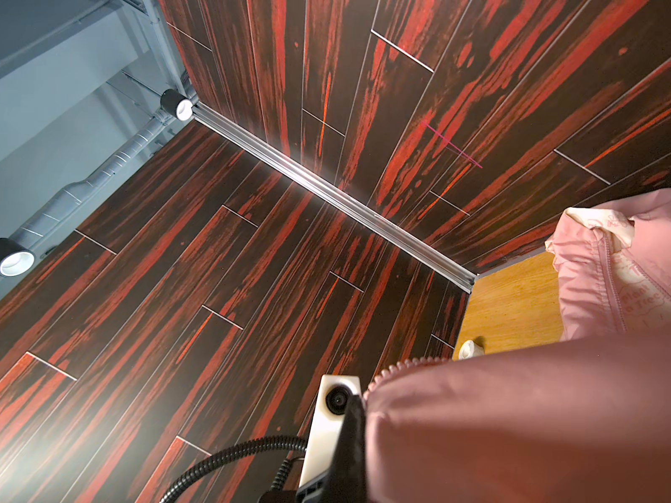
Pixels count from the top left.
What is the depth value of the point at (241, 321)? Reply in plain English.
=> Somewhere near 719 millimetres.
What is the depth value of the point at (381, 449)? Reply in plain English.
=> Somewhere near 77 millimetres.
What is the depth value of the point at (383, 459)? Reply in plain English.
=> Somewhere near 74 millimetres.
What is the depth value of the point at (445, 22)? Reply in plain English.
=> Somewhere near 363 millimetres.
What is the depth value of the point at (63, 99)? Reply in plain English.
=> Somewhere near 1983 millimetres.
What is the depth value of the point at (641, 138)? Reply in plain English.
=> Somewhere near 344 millimetres.
